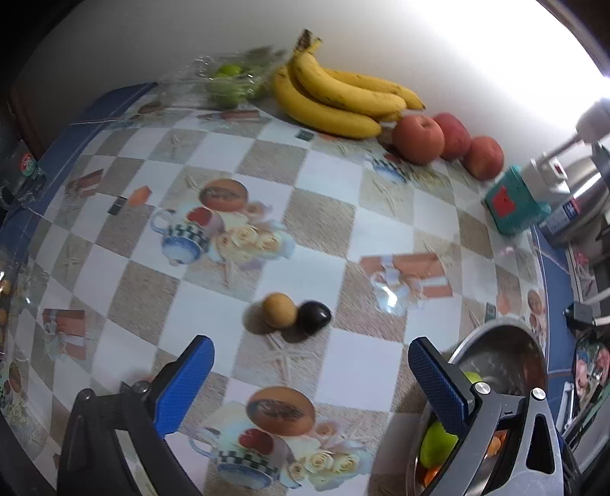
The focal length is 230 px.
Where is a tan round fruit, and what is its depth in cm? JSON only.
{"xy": [279, 315], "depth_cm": 16.1}
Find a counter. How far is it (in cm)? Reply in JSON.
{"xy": [381, 214], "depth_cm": 23.1}
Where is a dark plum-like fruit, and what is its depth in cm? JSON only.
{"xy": [313, 318], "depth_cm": 16.5}
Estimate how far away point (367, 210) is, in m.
0.23
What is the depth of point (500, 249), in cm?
24.8
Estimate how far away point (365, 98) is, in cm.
22.8
